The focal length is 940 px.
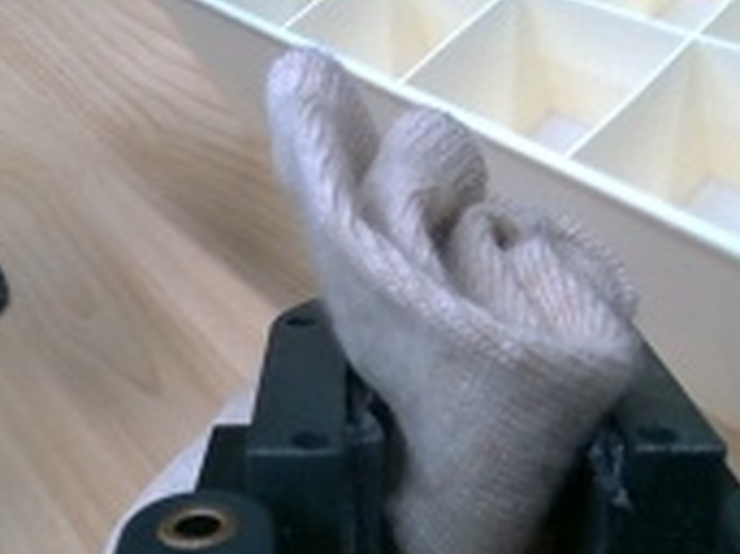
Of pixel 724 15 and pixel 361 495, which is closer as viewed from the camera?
pixel 361 495

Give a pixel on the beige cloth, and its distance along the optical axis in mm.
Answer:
(469, 374), 79 mm

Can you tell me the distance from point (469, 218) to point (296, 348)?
0.069ft

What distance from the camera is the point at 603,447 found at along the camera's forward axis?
3.11 inches

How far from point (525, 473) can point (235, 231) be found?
0.803 feet

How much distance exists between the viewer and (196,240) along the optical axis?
321 millimetres

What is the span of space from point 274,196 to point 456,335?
0.810 feet

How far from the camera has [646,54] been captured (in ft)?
0.798

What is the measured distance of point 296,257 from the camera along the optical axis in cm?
29.8

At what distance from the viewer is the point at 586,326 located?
8.4 cm

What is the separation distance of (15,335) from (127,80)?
5.19 inches

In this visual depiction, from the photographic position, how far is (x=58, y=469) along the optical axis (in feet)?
0.907

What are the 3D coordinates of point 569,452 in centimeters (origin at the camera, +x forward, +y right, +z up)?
(8.1, 1.7, -1.5)

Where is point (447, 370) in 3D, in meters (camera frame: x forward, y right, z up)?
(0.080, 0.007, -0.008)

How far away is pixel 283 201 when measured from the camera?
318 mm

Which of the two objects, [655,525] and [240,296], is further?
[240,296]

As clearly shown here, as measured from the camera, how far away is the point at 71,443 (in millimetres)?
281

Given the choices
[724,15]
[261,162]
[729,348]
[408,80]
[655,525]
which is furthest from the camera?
[261,162]
